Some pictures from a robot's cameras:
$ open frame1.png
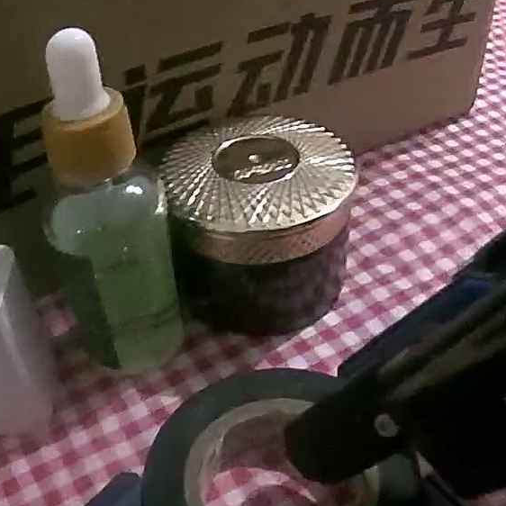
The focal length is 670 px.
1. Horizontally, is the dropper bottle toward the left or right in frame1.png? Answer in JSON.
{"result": "left"}
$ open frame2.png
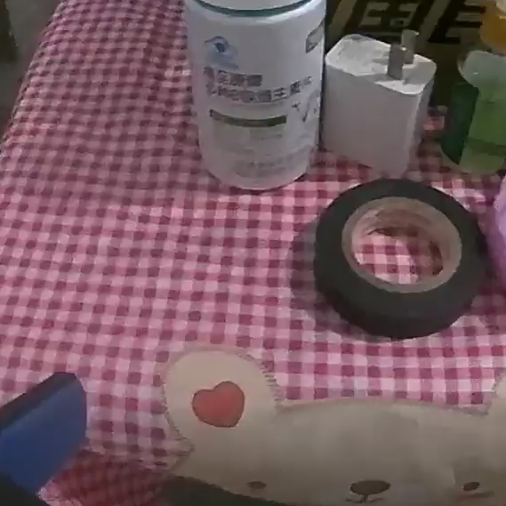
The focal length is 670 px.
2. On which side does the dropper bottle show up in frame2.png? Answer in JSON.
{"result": "right"}
